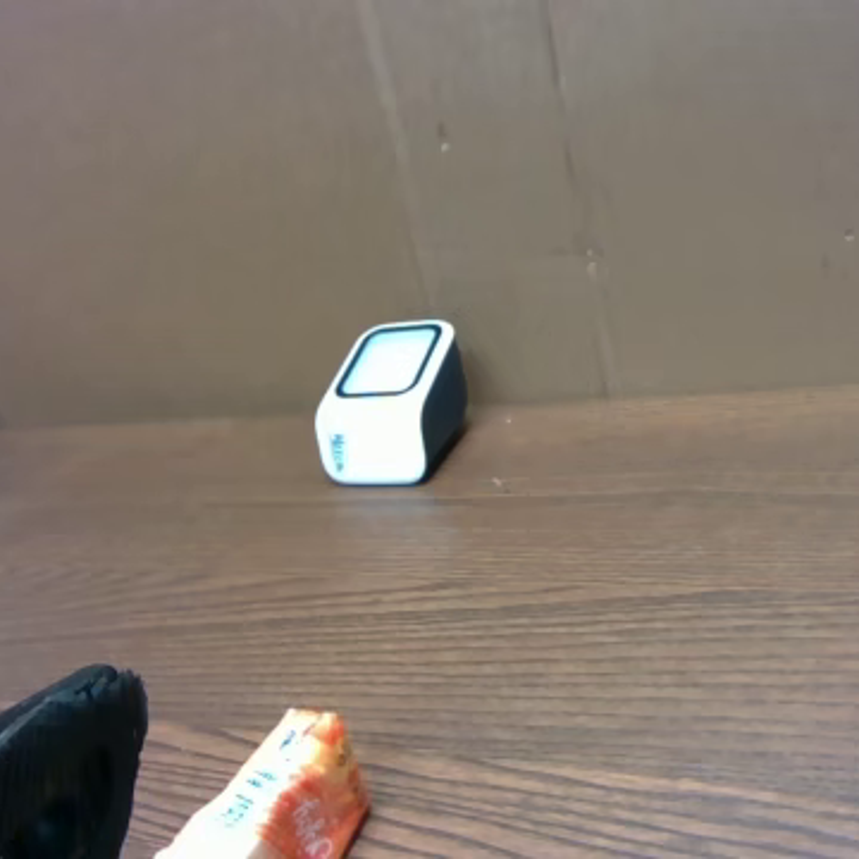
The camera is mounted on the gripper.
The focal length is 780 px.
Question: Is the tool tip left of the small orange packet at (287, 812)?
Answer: no

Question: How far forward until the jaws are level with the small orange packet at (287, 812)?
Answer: 4.5in

